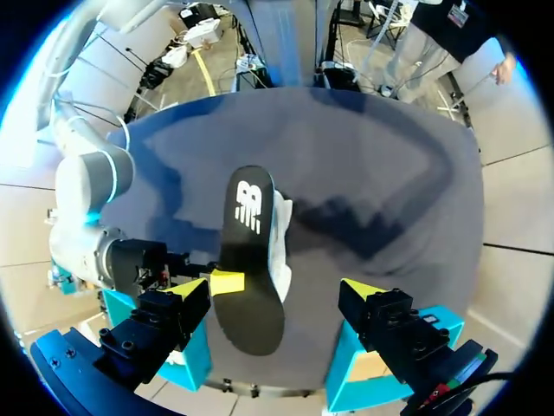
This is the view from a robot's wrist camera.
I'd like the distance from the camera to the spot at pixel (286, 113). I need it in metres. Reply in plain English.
The z-distance from the camera to the spot at pixel (286, 113) is 0.444 m.
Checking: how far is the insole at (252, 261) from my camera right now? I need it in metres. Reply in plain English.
The distance from the camera to the insole at (252, 261) is 0.201 m.
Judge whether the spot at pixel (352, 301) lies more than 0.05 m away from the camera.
Yes
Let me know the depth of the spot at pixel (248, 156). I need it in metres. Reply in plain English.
The z-distance from the camera to the spot at pixel (248, 156) is 0.454 m.
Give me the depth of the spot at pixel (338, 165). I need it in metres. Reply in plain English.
Along the camera's viewing axis, the spot at pixel (338, 165) is 0.423 m out.
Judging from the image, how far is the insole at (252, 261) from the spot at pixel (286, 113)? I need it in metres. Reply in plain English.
The estimated distance from the spot at pixel (286, 113) to the insole at (252, 261) is 0.408 m.
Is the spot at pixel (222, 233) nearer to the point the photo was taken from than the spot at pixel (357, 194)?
Yes
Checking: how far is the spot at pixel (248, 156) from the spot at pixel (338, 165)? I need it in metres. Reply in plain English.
The spot at pixel (248, 156) and the spot at pixel (338, 165) are 0.227 m apart.
